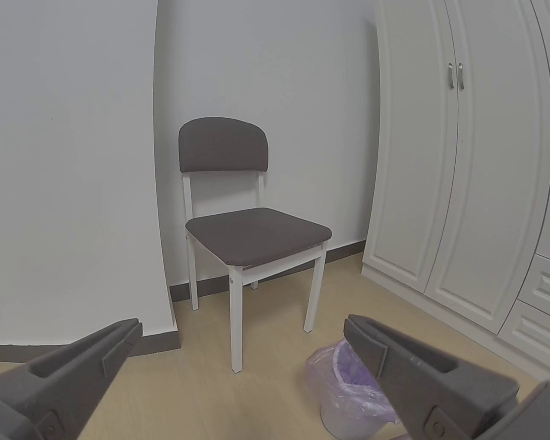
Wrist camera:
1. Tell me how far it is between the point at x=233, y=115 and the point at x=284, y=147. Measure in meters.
0.289 m or so.
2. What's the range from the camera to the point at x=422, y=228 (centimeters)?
It's about 94.5 cm away.
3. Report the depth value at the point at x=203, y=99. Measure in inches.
It's about 29.6 in away.
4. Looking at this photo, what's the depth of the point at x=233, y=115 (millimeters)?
About 835 mm.
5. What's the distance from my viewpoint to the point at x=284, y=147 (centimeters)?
That's 100.8 cm.
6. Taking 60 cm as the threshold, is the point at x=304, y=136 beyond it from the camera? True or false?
true
